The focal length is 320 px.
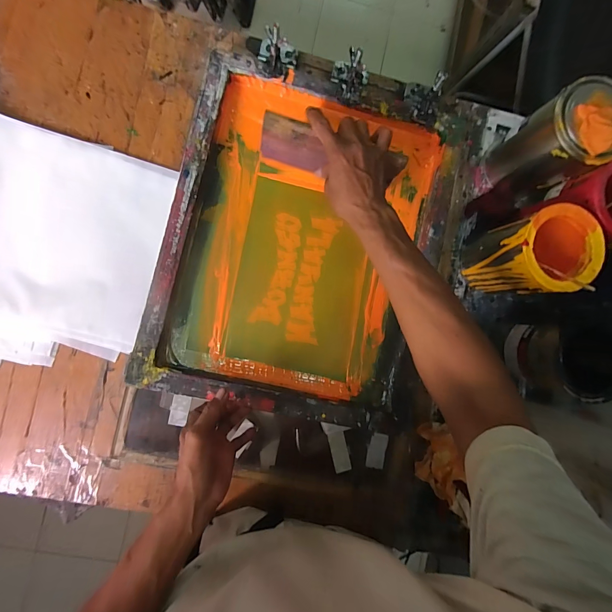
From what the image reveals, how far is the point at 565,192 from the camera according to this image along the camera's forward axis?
0.458 m

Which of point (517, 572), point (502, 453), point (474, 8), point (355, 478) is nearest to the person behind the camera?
point (517, 572)

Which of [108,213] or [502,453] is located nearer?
[502,453]

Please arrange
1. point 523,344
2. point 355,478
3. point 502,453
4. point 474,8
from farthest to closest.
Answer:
1. point 474,8
2. point 355,478
3. point 523,344
4. point 502,453

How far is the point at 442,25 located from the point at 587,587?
5.778 ft

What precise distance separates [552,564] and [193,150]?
1.833 ft

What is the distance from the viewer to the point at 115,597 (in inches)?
12.16

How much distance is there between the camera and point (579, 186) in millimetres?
433

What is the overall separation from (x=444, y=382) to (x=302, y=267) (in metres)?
0.265

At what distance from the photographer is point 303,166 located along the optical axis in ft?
1.515

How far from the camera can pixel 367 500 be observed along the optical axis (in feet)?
1.689

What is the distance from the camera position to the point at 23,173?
0.461 m

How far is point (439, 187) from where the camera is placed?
502mm

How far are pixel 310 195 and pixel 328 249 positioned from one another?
0.088 metres

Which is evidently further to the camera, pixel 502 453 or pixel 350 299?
pixel 350 299

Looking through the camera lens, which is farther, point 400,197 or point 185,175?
point 400,197

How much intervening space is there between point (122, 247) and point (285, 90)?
34.2 cm

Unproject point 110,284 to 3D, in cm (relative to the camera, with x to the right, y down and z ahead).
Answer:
(-29.3, -3.3, 48.5)

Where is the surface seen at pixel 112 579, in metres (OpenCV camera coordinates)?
(-0.190, 0.269, 0.319)

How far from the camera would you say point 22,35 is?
1.556 feet

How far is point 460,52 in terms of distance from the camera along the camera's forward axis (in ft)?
3.880

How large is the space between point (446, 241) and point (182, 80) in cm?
48.8

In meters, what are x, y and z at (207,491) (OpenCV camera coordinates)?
(-0.111, 0.208, 0.364)
